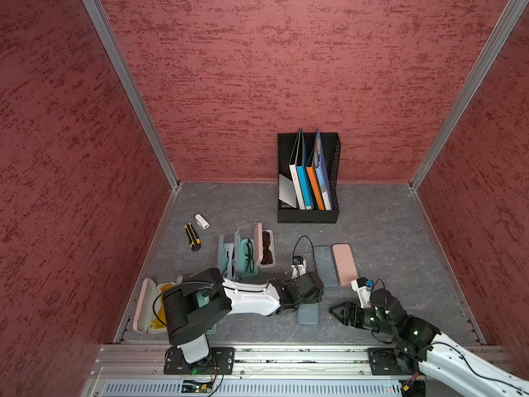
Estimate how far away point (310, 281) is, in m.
0.676
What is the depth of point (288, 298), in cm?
64.5
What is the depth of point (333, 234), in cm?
105.3
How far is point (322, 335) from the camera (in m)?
0.805
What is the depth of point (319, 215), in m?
1.040
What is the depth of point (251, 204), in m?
1.155
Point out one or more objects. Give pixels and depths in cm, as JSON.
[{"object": "pink case dark sunglasses", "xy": [264, 246], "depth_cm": 99.2}, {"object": "teal book", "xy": [308, 193], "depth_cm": 96.3}, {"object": "small white cylinder", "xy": [200, 221], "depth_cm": 105.2}, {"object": "black mesh file holder", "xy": [285, 215], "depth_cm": 104.1}, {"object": "blue folder", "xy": [326, 191], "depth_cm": 94.6}, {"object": "white grey book", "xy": [301, 202], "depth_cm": 100.0}]
